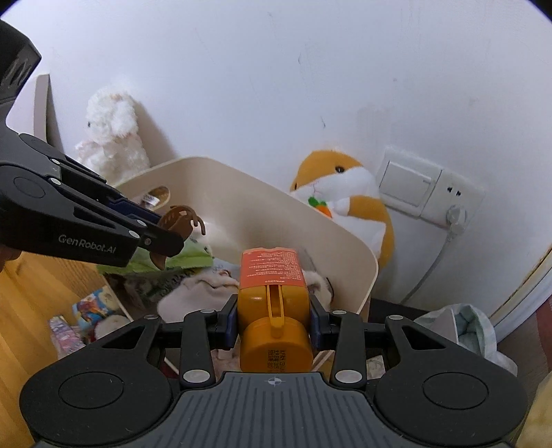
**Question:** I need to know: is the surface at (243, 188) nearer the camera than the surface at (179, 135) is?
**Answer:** Yep

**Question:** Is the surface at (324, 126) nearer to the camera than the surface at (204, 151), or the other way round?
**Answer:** The surface at (324, 126) is closer to the camera.

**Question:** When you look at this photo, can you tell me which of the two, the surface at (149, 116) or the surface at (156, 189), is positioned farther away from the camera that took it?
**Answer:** It's the surface at (149, 116).

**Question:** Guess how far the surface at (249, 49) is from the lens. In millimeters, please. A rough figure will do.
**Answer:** 273 mm.

